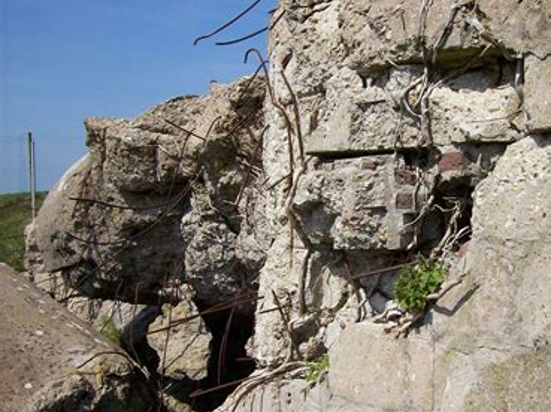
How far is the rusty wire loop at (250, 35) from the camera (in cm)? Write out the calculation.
Endpoints: (217, 46), (284, 9)
True size: about 31.0 cm
Size in pixels = sqrt((284 - 217)^2 + (46 - 9)^2) = 77 px
Focal length: about 770 px
Depth = focal length * true size / size in pixels = 770 * 31.0 / 77 = 310.0 cm
